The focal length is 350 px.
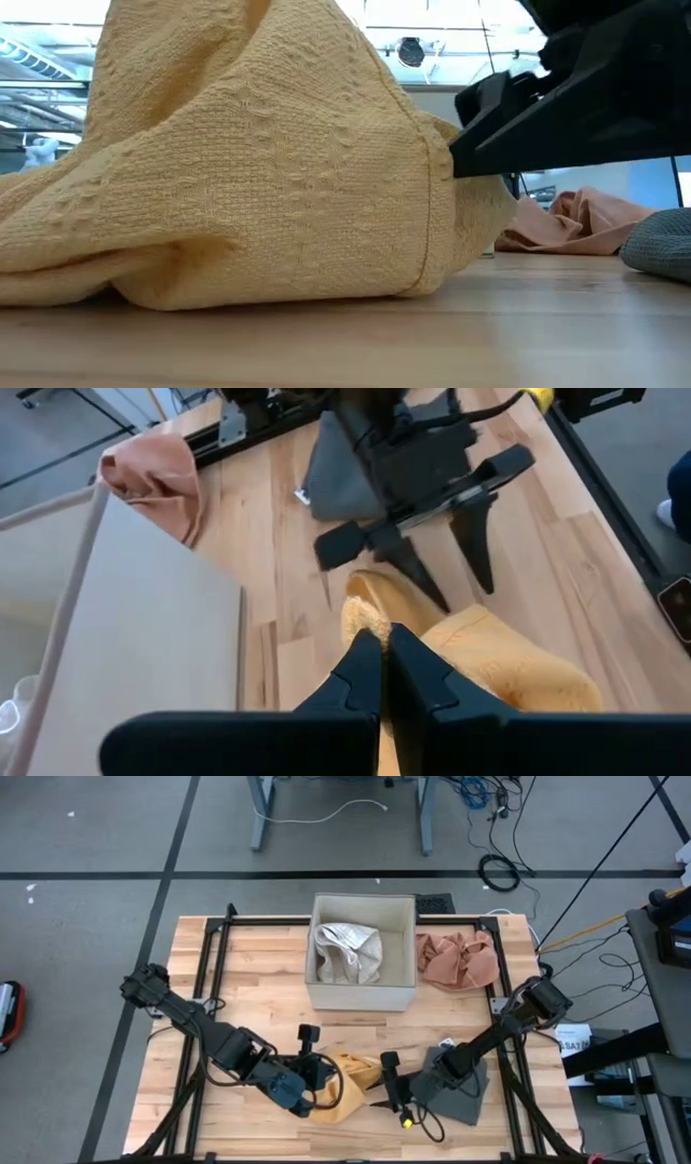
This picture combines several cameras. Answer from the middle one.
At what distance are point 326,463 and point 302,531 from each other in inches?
4.04

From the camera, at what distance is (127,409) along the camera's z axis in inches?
85.06

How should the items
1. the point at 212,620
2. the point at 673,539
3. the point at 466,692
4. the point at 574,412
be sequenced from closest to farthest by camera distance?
the point at 466,692, the point at 212,620, the point at 574,412, the point at 673,539

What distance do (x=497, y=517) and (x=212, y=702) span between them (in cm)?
36.0

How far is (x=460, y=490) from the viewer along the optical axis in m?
0.285

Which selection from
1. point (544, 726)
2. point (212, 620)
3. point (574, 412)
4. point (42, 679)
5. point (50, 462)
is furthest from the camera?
point (50, 462)

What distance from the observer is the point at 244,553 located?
48.2 cm

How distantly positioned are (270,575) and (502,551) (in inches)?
10.87

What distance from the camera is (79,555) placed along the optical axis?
244 mm

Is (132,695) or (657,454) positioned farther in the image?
(657,454)

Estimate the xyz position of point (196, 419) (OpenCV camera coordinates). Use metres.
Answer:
(-0.274, -0.298, 0.647)

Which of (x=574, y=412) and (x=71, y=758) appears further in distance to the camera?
(x=574, y=412)

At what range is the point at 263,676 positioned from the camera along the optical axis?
39.1cm

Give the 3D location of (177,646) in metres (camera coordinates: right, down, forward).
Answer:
(-0.153, 0.058, 0.319)

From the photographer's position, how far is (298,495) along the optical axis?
49.5 cm

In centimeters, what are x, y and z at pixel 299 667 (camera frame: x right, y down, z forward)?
(-5.1, 9.3, 38.2)

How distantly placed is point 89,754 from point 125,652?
71 millimetres

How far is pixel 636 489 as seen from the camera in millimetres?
1149

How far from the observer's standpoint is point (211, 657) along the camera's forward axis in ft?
1.185

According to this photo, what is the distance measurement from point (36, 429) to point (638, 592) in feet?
13.412

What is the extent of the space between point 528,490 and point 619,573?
0.421ft

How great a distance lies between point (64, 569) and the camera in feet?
1.187

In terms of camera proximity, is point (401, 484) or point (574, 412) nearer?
point (401, 484)
